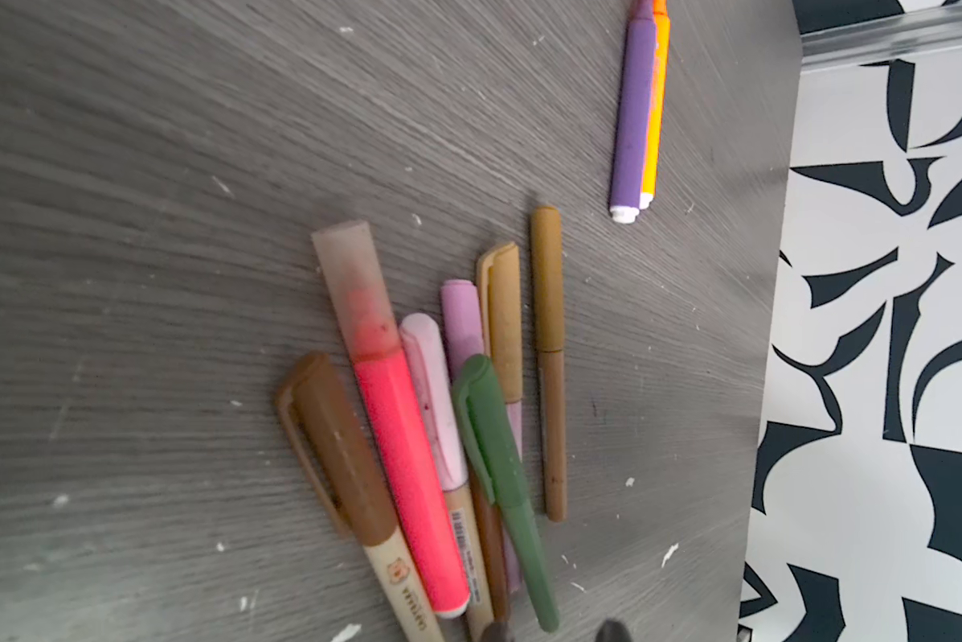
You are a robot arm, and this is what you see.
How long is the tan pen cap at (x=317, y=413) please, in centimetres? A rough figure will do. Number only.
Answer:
6
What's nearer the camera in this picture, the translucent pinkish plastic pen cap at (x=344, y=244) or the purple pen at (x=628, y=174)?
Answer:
translucent pinkish plastic pen cap
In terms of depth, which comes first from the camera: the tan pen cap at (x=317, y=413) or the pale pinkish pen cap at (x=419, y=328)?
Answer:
tan pen cap
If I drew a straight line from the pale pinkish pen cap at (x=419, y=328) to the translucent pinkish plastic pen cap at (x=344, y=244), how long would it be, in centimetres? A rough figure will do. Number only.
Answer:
4
